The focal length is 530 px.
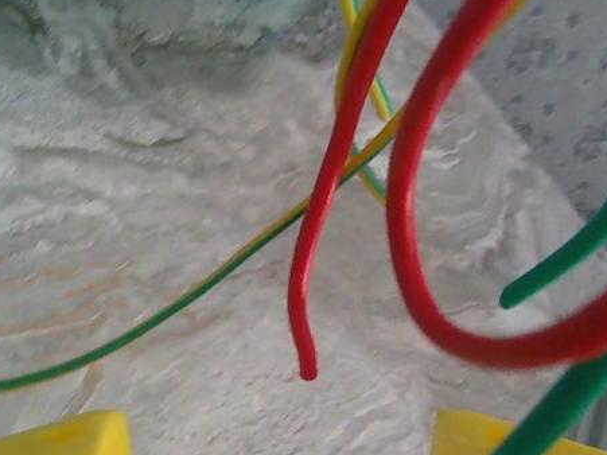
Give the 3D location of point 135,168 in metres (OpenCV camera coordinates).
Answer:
(-0.075, -0.026, 0.231)

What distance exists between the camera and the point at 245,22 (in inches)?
13.17

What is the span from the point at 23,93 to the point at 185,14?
12.1cm

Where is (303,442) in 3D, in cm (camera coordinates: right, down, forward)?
(0.0, 8.9, 21.7)

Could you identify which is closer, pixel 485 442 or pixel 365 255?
pixel 485 442

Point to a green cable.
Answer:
(537,443)

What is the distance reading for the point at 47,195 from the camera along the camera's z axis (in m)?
0.20

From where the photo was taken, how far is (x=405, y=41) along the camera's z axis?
0.46 meters

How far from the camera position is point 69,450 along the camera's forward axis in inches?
2.85

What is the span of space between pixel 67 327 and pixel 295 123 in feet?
0.61

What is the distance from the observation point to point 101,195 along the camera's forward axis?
215mm

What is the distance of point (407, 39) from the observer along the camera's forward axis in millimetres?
468

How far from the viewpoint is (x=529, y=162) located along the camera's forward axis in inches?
19.76

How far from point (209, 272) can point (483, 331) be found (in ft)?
0.62

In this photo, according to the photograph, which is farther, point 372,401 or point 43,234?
point 372,401

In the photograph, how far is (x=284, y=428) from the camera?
215 mm

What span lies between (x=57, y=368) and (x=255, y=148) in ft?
0.51

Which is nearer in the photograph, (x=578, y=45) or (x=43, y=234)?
(x=43, y=234)
